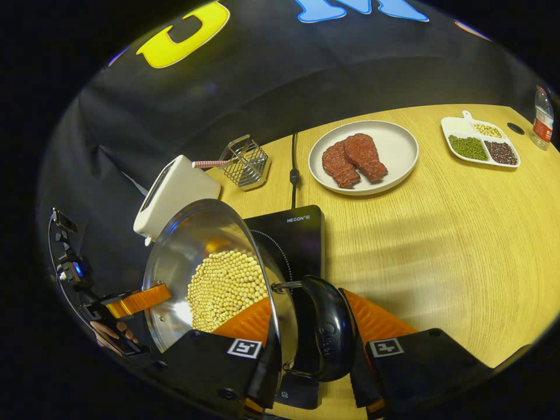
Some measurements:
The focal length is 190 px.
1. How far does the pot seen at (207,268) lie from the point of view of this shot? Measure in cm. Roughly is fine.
23
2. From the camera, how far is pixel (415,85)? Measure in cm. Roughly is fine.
28
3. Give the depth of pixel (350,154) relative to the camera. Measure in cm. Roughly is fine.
30
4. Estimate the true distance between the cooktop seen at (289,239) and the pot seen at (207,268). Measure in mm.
119
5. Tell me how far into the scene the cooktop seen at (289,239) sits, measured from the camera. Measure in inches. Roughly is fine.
9
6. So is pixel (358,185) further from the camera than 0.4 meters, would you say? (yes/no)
No.
